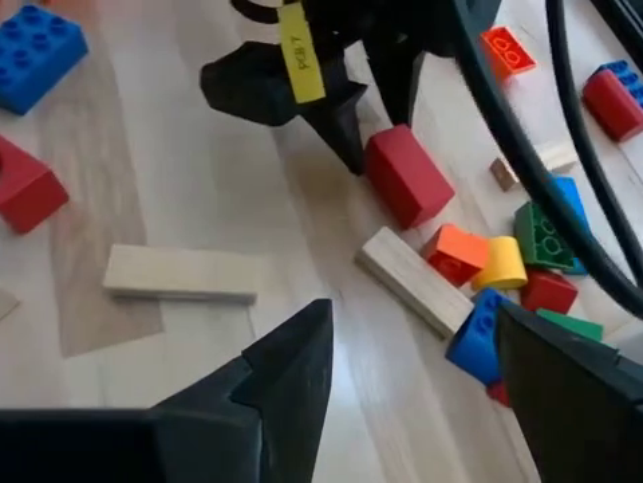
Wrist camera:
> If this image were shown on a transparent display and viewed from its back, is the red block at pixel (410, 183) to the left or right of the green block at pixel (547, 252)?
right
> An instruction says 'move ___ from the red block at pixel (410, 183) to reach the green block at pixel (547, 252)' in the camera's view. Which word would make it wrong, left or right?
left
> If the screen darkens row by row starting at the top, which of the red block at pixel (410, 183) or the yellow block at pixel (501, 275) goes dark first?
the red block
